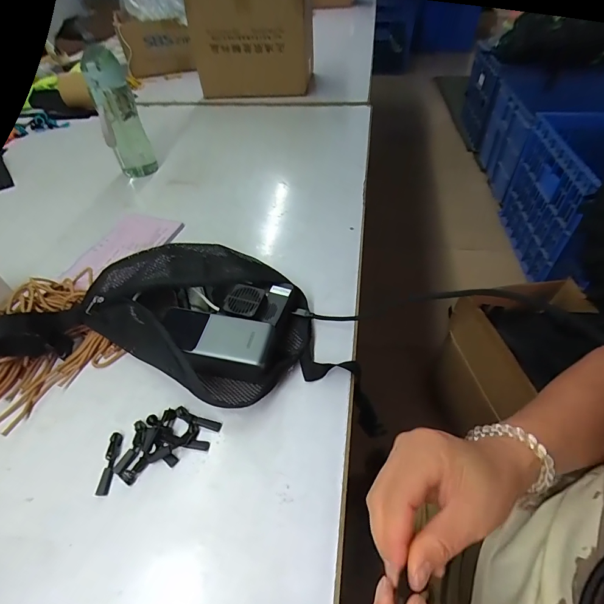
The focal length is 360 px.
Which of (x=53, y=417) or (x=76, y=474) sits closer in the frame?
(x=76, y=474)

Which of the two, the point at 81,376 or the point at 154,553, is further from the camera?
the point at 81,376

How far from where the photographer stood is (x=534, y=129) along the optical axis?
1.65 meters

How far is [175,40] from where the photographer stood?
1.07 meters

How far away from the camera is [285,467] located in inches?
13.53

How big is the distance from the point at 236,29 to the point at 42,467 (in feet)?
3.12

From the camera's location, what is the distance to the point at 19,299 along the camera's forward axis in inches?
17.99

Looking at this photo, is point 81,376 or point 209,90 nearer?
point 81,376

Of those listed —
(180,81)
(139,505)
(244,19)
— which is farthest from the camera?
(180,81)

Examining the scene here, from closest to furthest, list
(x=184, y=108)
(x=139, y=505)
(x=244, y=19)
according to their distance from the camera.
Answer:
(x=139, y=505), (x=244, y=19), (x=184, y=108)

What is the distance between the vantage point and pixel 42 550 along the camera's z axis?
0.30m

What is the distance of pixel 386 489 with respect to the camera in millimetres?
237

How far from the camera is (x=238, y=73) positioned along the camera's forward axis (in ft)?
3.06

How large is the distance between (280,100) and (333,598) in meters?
1.06

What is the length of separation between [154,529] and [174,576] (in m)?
0.04

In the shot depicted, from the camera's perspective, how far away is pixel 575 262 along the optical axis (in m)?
1.24

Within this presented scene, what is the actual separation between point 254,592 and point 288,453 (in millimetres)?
108

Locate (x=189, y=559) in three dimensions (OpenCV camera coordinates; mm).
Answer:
(-92, 212, 298)

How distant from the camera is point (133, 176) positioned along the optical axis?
0.73 m

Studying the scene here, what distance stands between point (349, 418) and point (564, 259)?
1.29m

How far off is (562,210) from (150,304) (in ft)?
5.01

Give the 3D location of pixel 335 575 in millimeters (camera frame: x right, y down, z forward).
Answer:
(27, 218, 289)

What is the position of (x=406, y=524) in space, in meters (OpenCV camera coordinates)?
(0.063, 0.134, 0.219)
